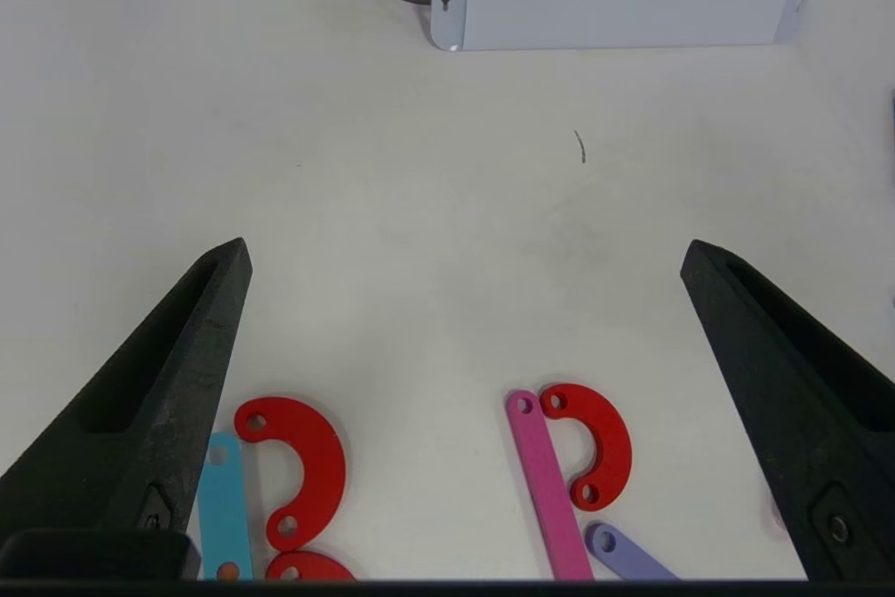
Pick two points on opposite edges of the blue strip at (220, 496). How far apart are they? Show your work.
True span: about 5.6 cm
Edges: (214, 434), (227, 563)
Span in pixels = sqrt((227 - 214)^2 + (563 - 434)^2) = 130 px
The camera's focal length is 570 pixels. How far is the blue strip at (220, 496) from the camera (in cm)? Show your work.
Depth = focal length * true span / span in pixels = 570 * 5.6 / 130 = 24.6 cm
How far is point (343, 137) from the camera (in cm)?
35.5
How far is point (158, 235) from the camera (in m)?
0.30
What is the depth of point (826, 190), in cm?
43.7
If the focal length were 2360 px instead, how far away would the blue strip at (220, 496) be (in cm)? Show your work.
Depth = focal length * true span / span in pixels = 2360 * 5.6 / 130 = 101.7 cm
